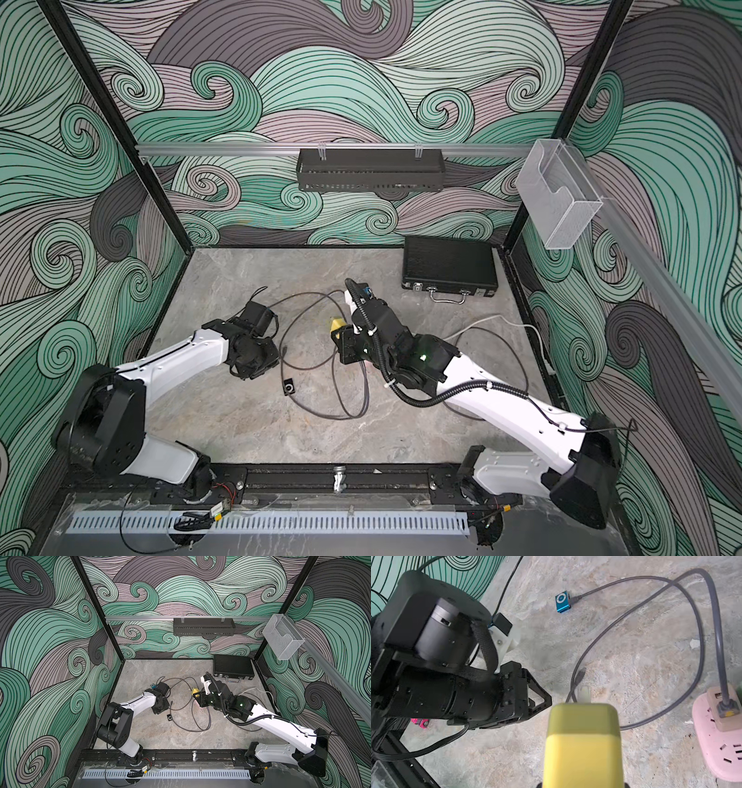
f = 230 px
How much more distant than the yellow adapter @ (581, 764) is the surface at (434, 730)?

Roughly 46.4 cm.

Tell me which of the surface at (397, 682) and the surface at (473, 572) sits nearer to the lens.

The surface at (397, 682).

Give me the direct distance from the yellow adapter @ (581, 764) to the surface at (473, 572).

Roughly 68.2 cm.

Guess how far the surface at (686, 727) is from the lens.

Roughly 29.2 cm.

